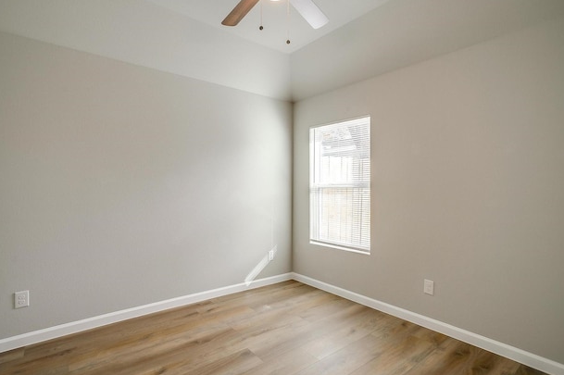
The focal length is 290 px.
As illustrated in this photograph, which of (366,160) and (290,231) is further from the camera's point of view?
(290,231)

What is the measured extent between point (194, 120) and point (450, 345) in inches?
125

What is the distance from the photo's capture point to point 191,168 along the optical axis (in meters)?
3.12

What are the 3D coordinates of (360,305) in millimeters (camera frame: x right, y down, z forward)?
(856, 1282, 3126)

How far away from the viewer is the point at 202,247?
321cm

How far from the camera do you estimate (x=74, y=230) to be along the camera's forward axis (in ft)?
8.03

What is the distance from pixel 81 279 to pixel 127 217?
0.64 meters

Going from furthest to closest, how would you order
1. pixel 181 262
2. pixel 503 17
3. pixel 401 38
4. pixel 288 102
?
pixel 288 102, pixel 181 262, pixel 401 38, pixel 503 17

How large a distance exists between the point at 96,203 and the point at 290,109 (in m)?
2.65

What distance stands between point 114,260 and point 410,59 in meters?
3.35

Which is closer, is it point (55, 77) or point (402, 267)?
point (55, 77)

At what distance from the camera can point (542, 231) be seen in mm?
2055

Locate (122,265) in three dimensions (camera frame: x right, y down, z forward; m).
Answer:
(-1.52, 0.74, 2.70)

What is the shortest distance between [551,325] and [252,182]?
2.96 meters

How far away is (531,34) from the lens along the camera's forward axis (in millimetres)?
2109

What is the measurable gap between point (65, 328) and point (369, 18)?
12.5ft

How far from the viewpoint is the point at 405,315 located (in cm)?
278

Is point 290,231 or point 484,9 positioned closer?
point 484,9

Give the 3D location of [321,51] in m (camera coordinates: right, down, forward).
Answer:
(0.44, -1.50, 3.18)

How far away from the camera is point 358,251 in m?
3.25

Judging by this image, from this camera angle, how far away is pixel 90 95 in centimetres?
252

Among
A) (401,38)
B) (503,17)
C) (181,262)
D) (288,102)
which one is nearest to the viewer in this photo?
(503,17)

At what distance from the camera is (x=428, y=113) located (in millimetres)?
2653
